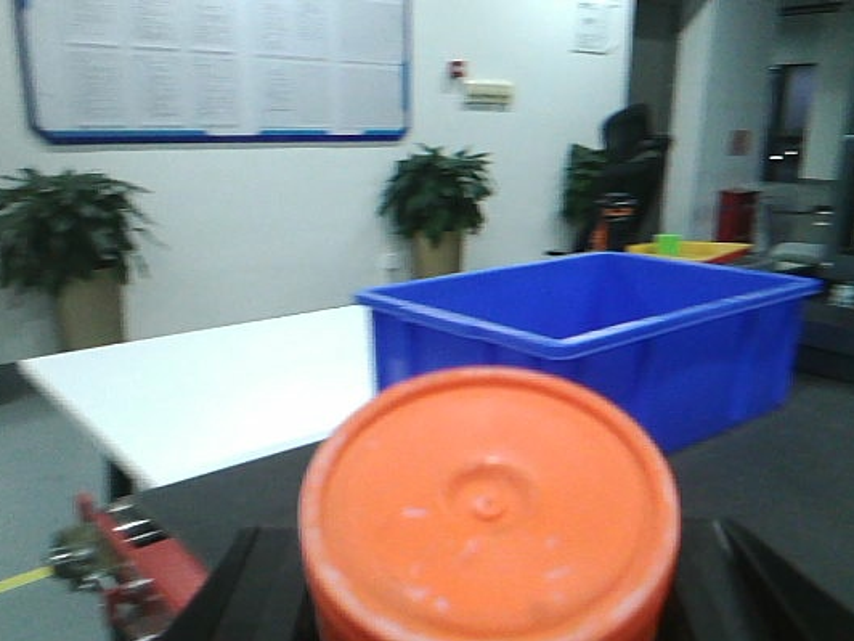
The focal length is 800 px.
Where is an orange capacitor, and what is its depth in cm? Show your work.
Pixel: (492, 548)
Opposite edges: (304, 569), (675, 569)
Span in the image = 675 - 304 = 371 px
Actual span ~ 4.2 cm
Distance from the camera = focal length * actual span / span in the image = 800 * 4.2 / 371 = 9.1 cm
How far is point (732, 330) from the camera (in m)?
0.894
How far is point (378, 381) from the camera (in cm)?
95.5
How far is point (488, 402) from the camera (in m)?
0.111
